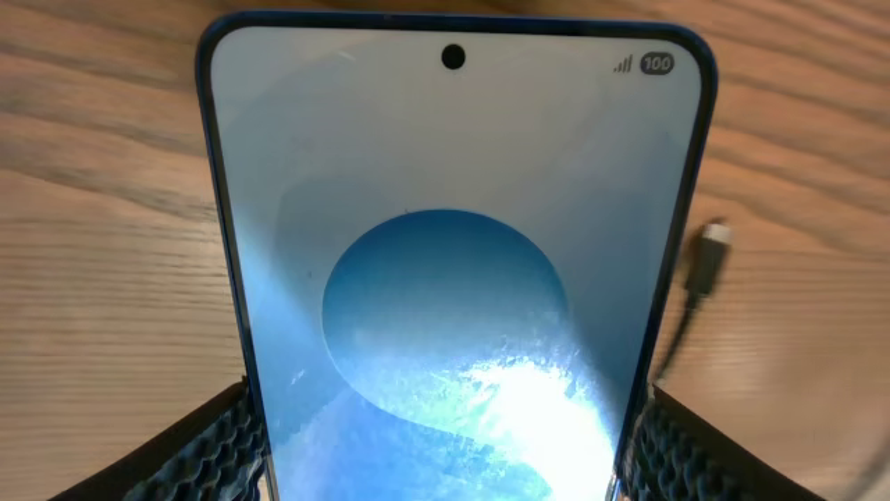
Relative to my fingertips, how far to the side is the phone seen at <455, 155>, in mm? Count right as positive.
2
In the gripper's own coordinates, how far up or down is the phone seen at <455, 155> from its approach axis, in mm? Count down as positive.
-55
